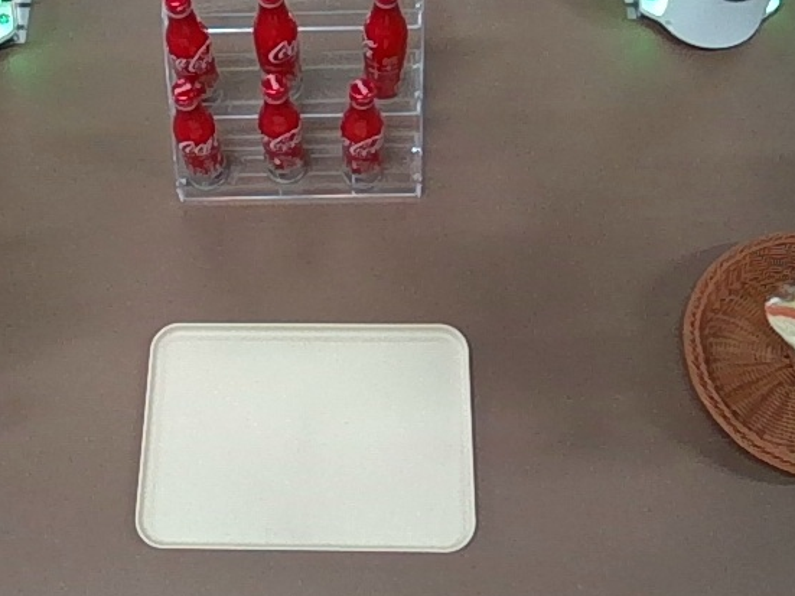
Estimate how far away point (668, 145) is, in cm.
120.0
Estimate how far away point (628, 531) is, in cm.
102.3
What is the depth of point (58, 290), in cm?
116.5
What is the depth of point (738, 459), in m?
1.05
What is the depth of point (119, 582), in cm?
102.7
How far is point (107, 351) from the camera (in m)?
1.13
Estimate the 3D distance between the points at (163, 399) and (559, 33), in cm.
70.9
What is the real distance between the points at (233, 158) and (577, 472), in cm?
57.0
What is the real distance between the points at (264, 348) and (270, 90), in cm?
29.7
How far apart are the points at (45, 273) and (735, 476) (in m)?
0.84
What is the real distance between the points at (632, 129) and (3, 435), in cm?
85.8
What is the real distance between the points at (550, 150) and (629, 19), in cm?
23.9
